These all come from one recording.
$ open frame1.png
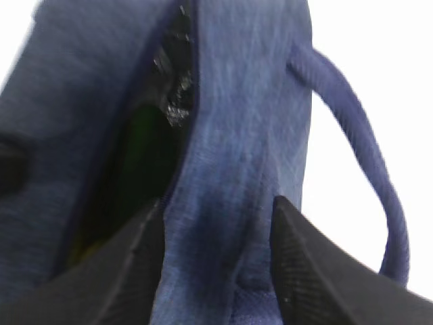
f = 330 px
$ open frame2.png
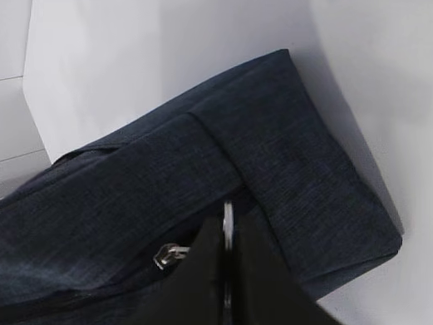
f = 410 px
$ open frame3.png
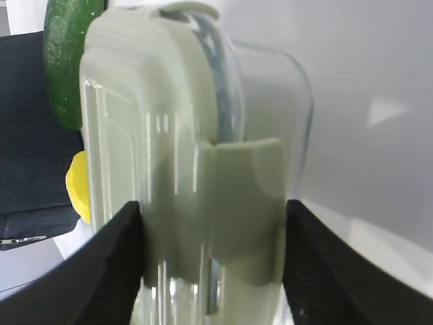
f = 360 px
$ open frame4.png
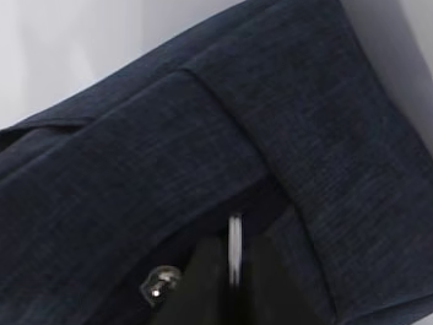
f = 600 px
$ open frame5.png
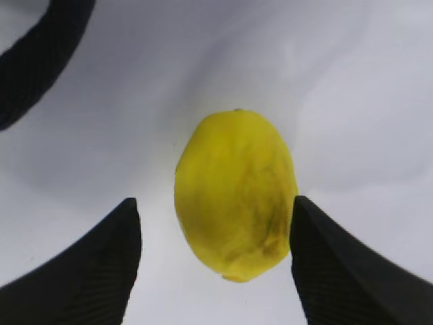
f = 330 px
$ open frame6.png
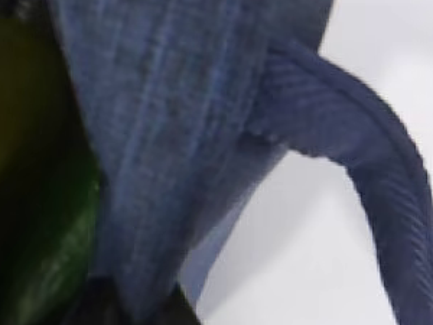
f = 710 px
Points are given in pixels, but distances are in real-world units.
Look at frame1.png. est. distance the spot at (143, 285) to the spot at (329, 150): 0.280 m
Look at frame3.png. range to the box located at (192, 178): 0.089 m
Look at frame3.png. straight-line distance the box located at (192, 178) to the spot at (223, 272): 0.028 m
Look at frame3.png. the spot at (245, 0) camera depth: 0.150 m
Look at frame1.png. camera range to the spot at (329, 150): 0.336 m
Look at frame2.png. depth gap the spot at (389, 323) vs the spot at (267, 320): 0.179 m
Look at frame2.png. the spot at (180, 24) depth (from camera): 0.323 m
